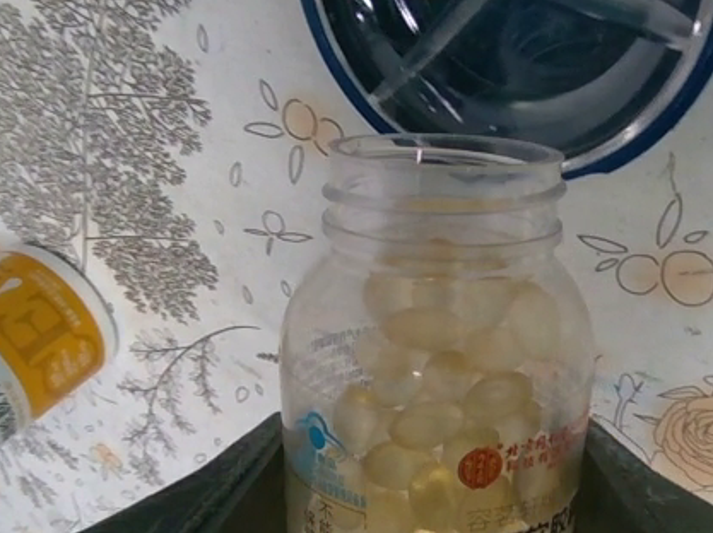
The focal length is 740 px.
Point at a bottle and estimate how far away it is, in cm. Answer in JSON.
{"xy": [436, 363], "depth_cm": 9.9}
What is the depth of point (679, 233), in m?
0.14
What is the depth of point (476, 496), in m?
0.10
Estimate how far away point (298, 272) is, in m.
0.20
